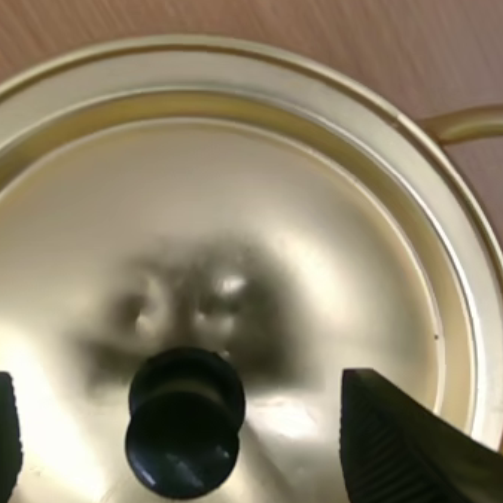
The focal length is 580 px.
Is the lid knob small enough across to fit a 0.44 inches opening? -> no
